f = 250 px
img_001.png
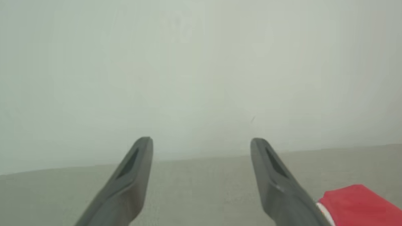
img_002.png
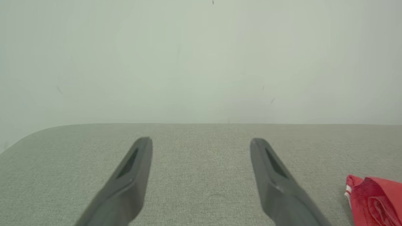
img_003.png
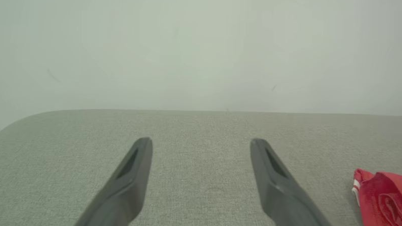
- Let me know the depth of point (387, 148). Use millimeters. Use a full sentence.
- Relative to the camera, point (387, 148) sits at a depth of 387 mm.
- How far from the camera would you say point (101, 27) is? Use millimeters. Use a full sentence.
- The z-distance from the camera to point (101, 27) is 600 mm.
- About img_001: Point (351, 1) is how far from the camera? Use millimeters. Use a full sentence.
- The camera depth at point (351, 1) is 608 mm.
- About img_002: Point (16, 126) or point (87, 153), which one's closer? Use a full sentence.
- Looking at point (87, 153) and point (16, 126), the camera sits closer to point (87, 153).
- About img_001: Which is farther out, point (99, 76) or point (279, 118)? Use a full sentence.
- Given point (99, 76) and point (279, 118), the farther one from the lens is point (279, 118).
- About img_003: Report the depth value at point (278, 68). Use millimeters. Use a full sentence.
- As far as I can tell, point (278, 68) is 669 mm from the camera.
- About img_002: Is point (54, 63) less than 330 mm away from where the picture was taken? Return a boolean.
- False
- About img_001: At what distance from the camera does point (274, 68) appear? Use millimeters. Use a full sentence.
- Point (274, 68) appears at a camera distance of 623 mm.
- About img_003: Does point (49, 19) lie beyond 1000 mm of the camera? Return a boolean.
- False
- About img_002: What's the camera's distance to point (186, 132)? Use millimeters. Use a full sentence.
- Relative to the camera, point (186, 132) sits at a depth of 470 mm.
